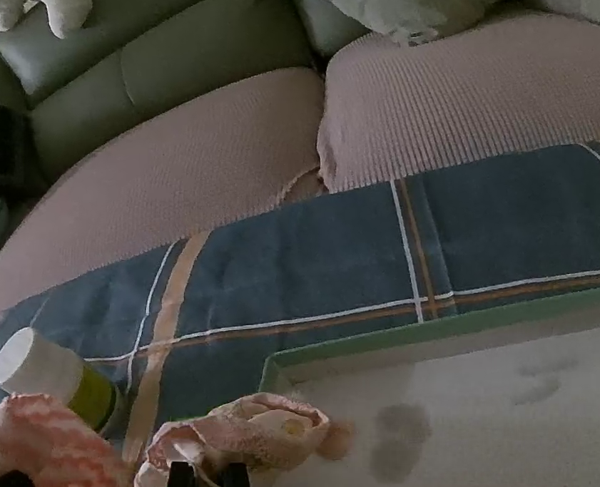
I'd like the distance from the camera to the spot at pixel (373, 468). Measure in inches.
approx. 7.7 in
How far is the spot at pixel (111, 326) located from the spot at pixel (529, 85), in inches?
approx. 20.5 in
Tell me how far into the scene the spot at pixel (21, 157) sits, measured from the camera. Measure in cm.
approx. 97.0 cm
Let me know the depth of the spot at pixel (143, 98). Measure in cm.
approx. 89.8 cm
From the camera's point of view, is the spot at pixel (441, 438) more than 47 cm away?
no
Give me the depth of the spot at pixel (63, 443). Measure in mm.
approx. 170 mm
